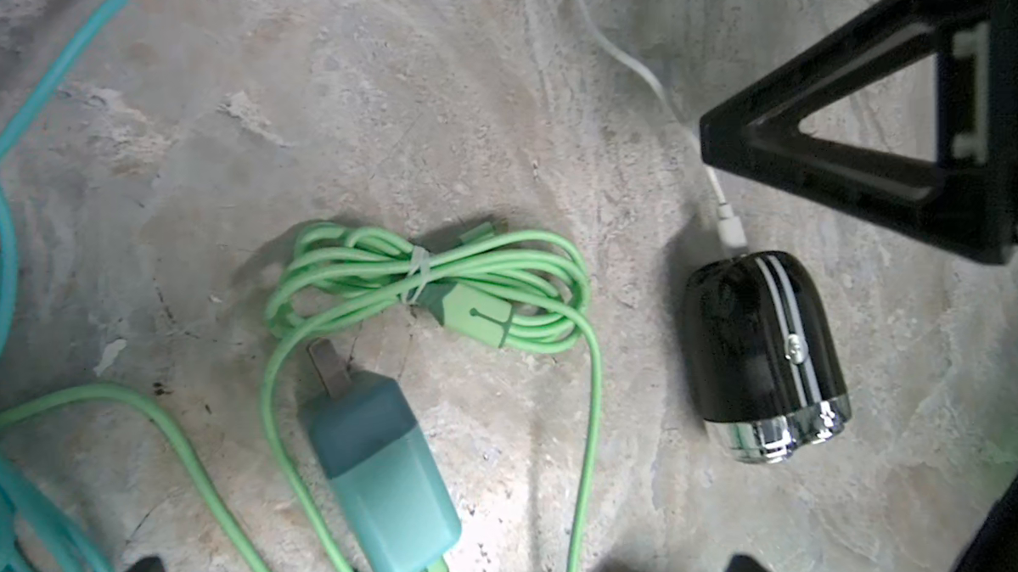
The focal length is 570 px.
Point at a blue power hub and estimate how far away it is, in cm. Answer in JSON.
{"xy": [372, 448], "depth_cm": 14.7}
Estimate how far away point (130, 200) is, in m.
0.172
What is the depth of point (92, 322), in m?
0.165
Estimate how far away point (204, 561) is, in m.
0.166
